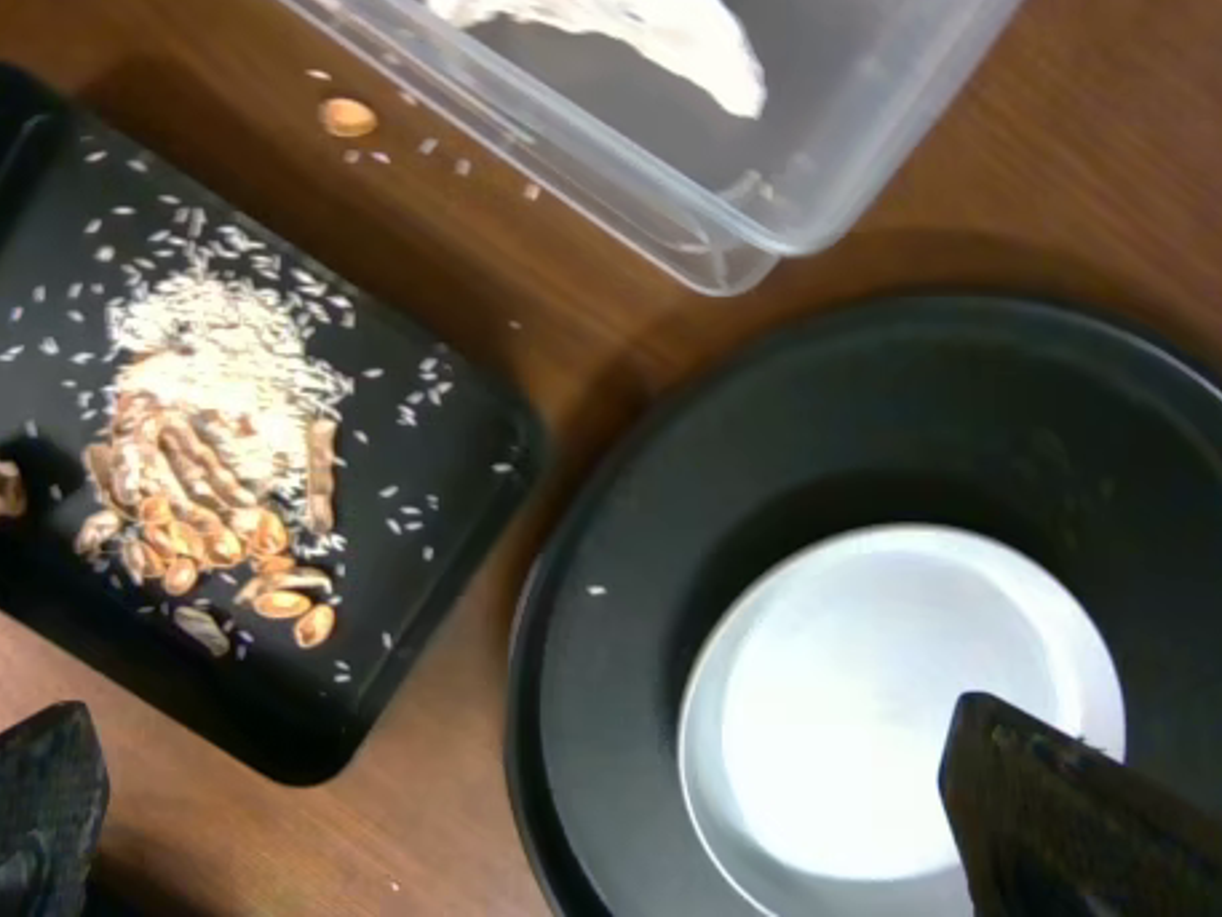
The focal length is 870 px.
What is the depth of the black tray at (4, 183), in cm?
35.8
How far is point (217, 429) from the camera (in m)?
0.372
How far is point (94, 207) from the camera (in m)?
0.367
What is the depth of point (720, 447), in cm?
37.4
